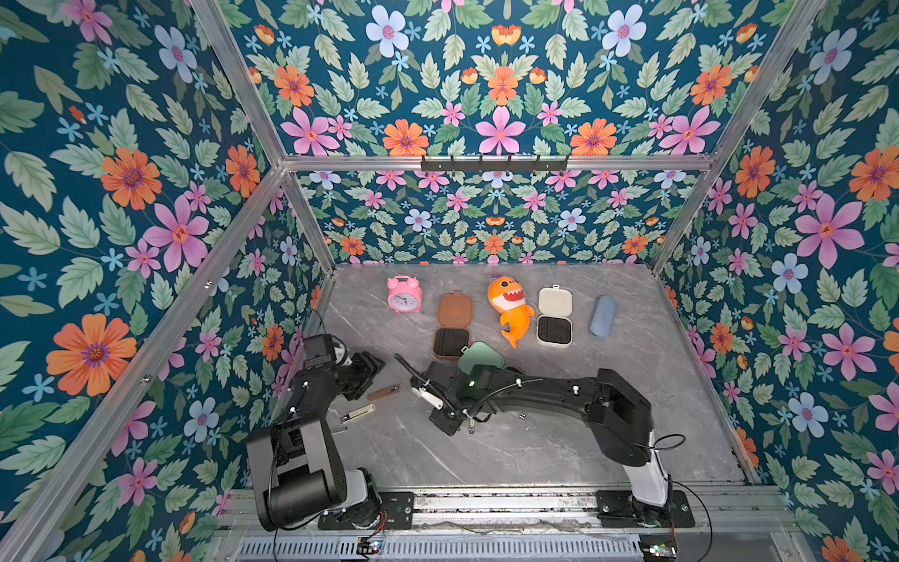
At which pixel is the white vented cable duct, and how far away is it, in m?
(249, 549), 0.714 m
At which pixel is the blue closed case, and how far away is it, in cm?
(605, 308), 108.8 cm
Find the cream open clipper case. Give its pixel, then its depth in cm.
(555, 320), 106.3 cm
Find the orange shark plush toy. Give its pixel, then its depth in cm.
(506, 296), 103.1 cm
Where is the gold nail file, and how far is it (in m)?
(350, 417), 0.878 m
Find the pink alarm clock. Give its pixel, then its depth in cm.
(405, 293), 104.2 cm
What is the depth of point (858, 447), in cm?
62.0
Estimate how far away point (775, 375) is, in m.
0.79
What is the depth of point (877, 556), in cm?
58.9
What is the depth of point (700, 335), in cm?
105.3
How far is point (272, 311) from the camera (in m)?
0.96
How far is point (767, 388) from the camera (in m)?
0.82
